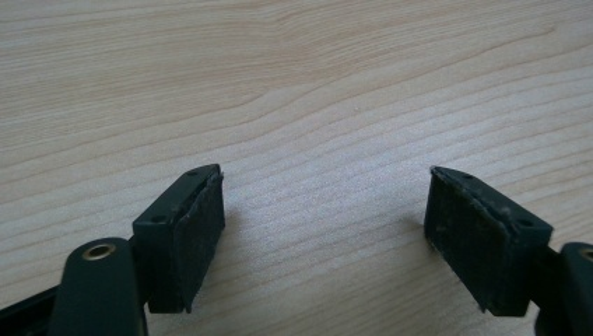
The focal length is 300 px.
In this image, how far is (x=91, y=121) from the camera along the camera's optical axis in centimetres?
12.9

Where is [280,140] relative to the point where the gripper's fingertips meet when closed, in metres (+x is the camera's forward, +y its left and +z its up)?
(0.013, 0.016, 0.019)

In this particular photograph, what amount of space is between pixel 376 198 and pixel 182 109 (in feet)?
0.298

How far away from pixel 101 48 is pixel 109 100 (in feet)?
0.118

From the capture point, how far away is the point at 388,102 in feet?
0.452

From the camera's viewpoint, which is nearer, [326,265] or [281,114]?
[326,265]

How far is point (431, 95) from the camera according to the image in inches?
5.54

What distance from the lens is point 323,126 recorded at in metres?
0.130

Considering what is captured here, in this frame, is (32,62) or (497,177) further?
(32,62)

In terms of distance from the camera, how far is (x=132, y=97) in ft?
0.447

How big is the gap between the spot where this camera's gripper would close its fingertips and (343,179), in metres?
0.012

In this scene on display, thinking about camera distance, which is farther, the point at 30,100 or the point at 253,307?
the point at 30,100

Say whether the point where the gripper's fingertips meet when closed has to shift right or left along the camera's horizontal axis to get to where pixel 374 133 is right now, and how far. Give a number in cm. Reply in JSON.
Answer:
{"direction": "right", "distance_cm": 2.3}

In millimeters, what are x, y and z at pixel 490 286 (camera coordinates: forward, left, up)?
(66, -42, -26)

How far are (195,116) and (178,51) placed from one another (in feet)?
0.143

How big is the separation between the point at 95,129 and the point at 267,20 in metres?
0.101

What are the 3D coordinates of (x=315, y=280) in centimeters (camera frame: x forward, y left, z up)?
(10.3, -0.6, -3.8)

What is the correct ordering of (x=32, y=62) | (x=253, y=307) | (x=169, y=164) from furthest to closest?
(x=32, y=62) → (x=169, y=164) → (x=253, y=307)

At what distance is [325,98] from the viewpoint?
0.453 ft

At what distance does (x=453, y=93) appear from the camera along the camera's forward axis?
142 millimetres

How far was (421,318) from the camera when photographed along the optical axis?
99mm

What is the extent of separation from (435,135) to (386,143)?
0.073ft

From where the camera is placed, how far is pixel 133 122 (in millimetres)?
130

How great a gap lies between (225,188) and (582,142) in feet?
0.499

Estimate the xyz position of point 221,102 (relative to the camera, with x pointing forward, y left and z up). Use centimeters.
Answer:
(13.6, 3.4, 2.9)

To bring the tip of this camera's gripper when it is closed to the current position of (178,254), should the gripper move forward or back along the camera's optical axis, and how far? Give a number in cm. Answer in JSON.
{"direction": "back", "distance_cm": 5.1}

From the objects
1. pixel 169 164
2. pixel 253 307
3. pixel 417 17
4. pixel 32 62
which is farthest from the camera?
pixel 417 17
